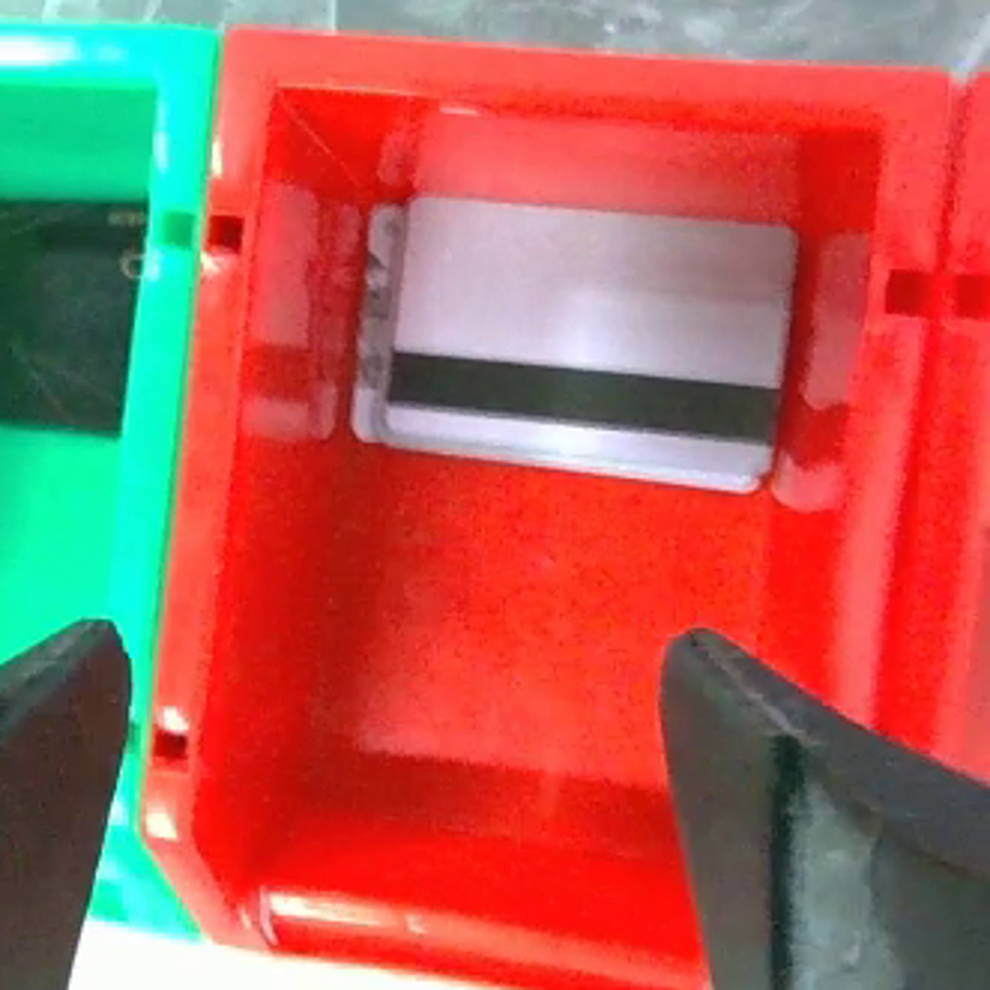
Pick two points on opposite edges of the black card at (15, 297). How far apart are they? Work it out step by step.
Physical size ≈ 5.6 cm
Edge pixels: (8, 426), (22, 199)
Apparent size = √((22 − 8)² + (426 − 199)²) = 227 px
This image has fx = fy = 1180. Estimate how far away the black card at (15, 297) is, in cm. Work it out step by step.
Distance = focal length × physical size ÷ apparent size = 1180 × 5.6 ÷ 227 = 29.1 cm
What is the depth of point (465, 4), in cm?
27.3
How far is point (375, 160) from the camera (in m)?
0.241
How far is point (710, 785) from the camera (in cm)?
12.3
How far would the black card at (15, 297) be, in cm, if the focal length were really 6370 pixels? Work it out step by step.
Distance = focal length × physical size ÷ apparent size = 6370 × 5.6 ÷ 227 = 157.1 cm
